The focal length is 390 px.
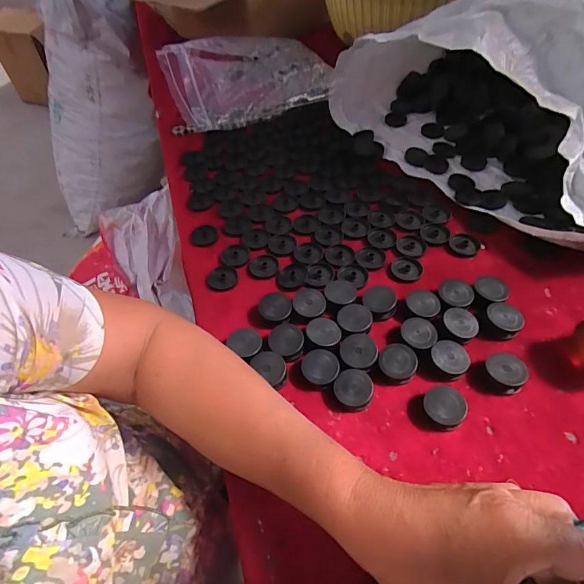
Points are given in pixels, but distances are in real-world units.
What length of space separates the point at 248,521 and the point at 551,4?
1.804 ft

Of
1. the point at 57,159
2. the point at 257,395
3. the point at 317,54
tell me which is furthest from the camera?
the point at 57,159

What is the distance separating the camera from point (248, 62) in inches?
26.61

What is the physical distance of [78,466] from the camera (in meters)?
0.247

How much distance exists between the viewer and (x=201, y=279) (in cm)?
44.1

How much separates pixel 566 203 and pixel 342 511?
37.6 centimetres

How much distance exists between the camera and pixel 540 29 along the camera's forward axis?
400 mm

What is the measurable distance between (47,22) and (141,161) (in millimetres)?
446

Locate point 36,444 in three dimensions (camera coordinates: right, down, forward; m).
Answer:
(-0.146, 0.087, 0.225)

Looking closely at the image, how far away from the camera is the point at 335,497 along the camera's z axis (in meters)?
0.221

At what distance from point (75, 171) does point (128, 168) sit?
0.642ft

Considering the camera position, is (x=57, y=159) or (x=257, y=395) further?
(x=57, y=159)

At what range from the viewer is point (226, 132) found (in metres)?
0.616

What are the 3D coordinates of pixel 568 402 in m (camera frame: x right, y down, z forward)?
(0.233, 0.093, 0.331)

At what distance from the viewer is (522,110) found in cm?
52.1

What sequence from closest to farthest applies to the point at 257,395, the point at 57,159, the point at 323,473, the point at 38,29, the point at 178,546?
1. the point at 323,473
2. the point at 257,395
3. the point at 178,546
4. the point at 57,159
5. the point at 38,29

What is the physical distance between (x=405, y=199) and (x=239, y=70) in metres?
0.389

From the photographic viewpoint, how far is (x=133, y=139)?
4.332 ft

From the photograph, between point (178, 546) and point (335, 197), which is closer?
point (178, 546)

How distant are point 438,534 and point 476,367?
0.614 feet

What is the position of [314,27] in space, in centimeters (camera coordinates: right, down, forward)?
(4.4, -51.8, 77.0)

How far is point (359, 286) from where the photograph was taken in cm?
41.6
